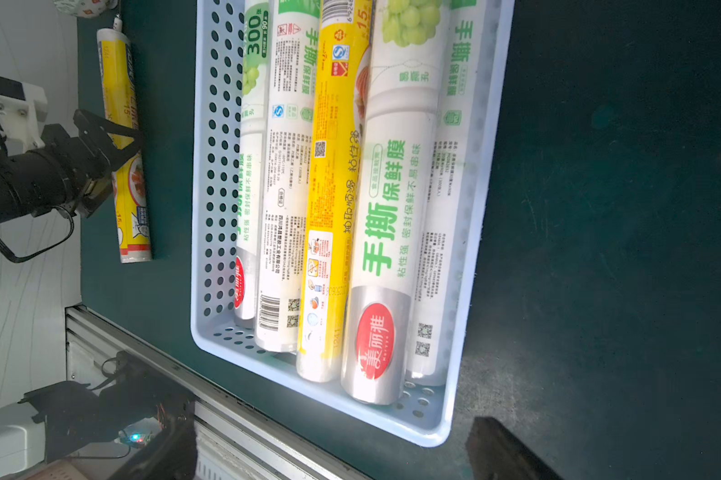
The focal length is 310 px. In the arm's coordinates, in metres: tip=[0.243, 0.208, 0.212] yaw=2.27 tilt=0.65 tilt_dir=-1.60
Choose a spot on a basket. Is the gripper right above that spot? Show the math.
Basket: at (415, 418)
Going straight down, the gripper lands at: (436, 330)
Offset right in the picture ≈ -0.009 m
Offset up in the picture ≈ -0.055 m
Picture right, in the arm's axes = (cos(yaw), sin(yaw)) = (cos(2.27), sin(2.27)) = (-0.644, 0.765)
Picture up, in the arm's axes = (-sin(yaw), cos(yaw)) = (-0.765, -0.644)
Move = offset right · picture right + offset up · picture up = -0.009 · (-0.644, 0.765) + (-0.055) · (-0.765, -0.644) = (0.048, 0.029) m
Target = tip + move = (0.243, 0.208) + (0.048, 0.029) = (0.291, 0.237) m
Distance to move = √(0.048² + 0.029²) = 0.056 m
Lined up (within 0.02 m)? 0.056 ≥ 0.02, so no
